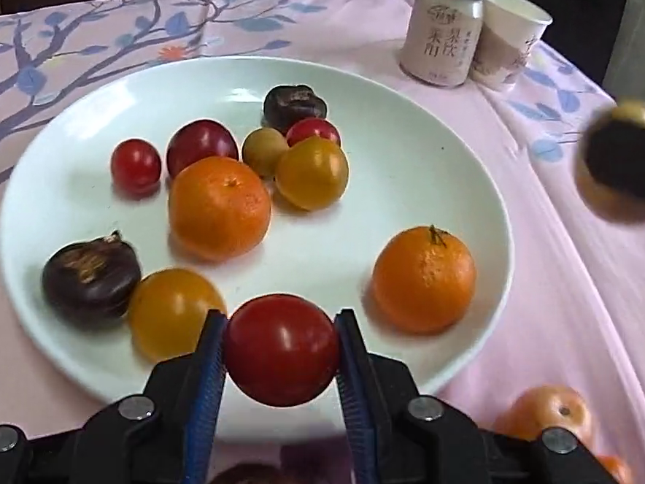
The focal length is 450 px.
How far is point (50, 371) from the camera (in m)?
0.166
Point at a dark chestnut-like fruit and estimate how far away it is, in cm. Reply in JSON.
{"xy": [91, 281], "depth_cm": 16.0}
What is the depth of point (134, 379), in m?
0.148
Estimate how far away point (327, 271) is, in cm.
21.2
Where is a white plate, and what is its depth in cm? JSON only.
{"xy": [431, 141], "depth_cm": 26.5}
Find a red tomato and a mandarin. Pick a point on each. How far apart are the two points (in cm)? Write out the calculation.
Red tomato: at (281, 350), depth ≈ 10.1 cm
Mandarin: at (423, 279), depth ≈ 17.1 cm
Offset in the image plane ≈ 5.7 cm
Depth offset = 17.1 - 10.1 = 7.0 cm
Distance = sqrt(offset in the image plane^2 + depth offset^2) = sqrt(5.7^2 + 7.0^2) = 9.0 cm
